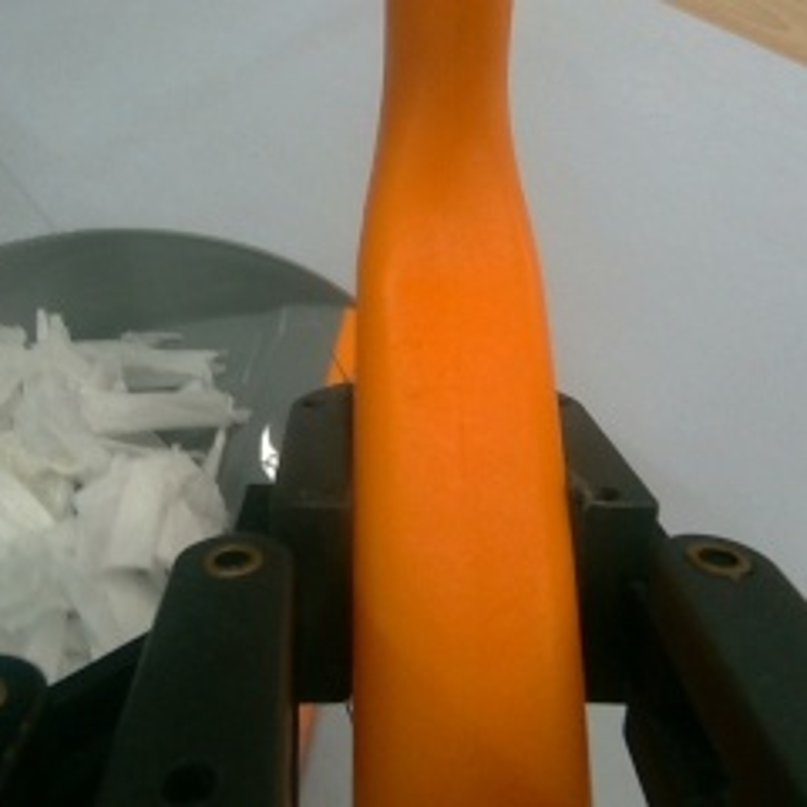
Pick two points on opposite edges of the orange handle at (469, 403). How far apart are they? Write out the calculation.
Actual size ≈ 2.2 cm
Endpoints: (358, 403), (556, 403)
Apparent size = 556 - 358 = 198 px
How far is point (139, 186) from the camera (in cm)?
29.1
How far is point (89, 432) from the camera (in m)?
0.196
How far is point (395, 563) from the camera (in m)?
0.075
